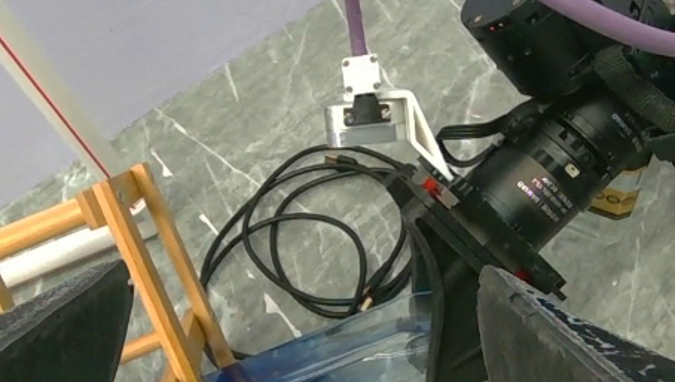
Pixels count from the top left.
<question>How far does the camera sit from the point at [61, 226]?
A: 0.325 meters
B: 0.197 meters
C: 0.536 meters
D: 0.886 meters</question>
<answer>A</answer>
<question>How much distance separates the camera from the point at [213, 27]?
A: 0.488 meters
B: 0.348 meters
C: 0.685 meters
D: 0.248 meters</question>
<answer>C</answer>
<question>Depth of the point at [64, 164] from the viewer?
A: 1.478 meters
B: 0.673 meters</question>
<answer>B</answer>
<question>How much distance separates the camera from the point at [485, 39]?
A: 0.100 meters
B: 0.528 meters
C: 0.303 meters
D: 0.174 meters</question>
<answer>C</answer>
